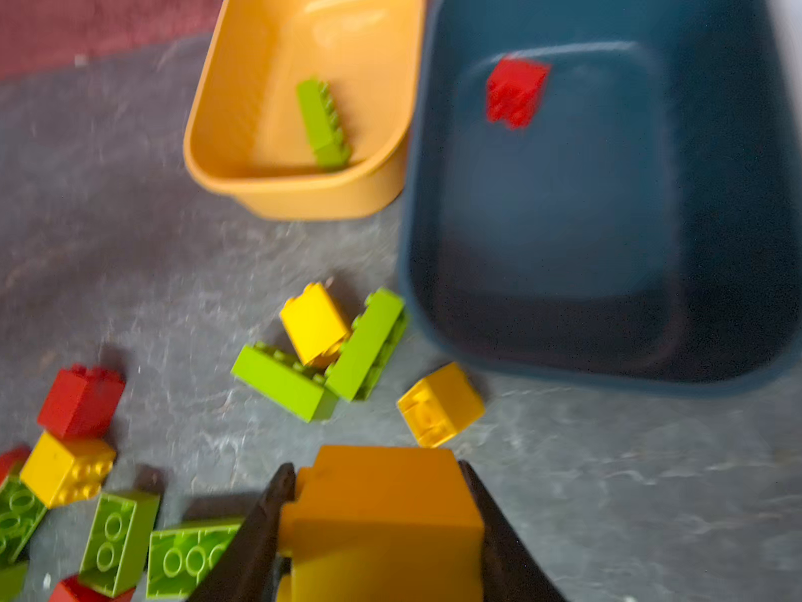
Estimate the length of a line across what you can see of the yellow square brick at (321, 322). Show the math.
Actual size ≈ 3.6 cm
Opposite edges: (291, 340), (341, 312)
Size in pixels = √((341 - 291)² + (340 - 312)²) = 57 px
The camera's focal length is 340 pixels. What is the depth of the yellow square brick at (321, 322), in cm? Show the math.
Depth = focal length × actual size / size in pixels = 340 × 3.6 / 57 = 21.5 cm
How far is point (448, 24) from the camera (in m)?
0.226
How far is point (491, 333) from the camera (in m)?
0.211
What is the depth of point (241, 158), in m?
0.288
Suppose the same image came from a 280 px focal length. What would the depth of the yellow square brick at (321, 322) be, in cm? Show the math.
Depth = focal length × actual size / size in pixels = 280 × 3.6 / 57 = 17.7 cm
